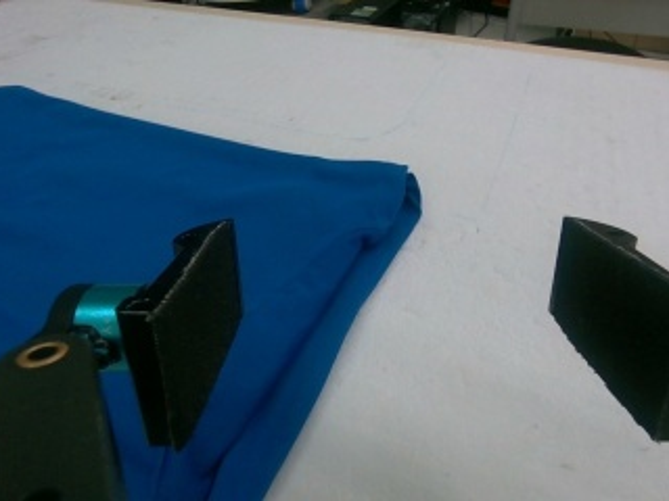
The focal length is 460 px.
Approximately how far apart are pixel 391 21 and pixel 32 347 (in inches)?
68.58

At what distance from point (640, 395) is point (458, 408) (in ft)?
0.289

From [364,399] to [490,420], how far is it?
1.76 inches

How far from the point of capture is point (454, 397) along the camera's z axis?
164mm

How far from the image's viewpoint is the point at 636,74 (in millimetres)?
361

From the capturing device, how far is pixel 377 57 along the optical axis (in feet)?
1.314

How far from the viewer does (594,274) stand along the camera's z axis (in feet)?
0.298

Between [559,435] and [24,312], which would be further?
[24,312]

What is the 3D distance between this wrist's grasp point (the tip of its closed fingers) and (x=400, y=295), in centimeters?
9.2

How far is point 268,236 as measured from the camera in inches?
9.05

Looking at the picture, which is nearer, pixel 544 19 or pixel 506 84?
pixel 506 84

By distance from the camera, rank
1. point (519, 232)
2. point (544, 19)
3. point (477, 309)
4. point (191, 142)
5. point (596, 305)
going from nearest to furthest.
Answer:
point (596, 305) → point (477, 309) → point (519, 232) → point (191, 142) → point (544, 19)

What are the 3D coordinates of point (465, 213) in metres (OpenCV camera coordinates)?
(0.070, -0.019, 0.240)

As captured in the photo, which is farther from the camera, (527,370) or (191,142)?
(191,142)

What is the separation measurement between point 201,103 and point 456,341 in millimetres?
270

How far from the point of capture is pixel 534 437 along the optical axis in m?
0.152

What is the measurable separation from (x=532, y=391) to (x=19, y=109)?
39.5 cm

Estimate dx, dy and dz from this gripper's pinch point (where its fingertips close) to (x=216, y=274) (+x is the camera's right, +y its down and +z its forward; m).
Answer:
(-0.038, -0.003, -0.014)

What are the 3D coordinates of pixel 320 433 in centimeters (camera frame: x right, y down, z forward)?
(-0.5, 6.4, 15.8)

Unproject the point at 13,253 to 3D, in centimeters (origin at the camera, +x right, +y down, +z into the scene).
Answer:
(-16.1, 0.2, 23.2)

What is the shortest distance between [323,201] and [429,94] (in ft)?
0.514

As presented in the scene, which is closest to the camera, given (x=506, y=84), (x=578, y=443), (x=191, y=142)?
(x=578, y=443)

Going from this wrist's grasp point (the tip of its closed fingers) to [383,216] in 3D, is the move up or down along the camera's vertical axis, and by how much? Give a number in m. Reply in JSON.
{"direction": "up", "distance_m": 0.026}

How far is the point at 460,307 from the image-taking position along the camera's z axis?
0.194 metres

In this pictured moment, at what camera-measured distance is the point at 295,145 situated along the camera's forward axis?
0.977 ft

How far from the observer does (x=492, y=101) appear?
0.334 metres

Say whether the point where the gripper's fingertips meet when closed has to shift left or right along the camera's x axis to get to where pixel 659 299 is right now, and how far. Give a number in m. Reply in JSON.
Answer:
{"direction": "right", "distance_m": 0.042}
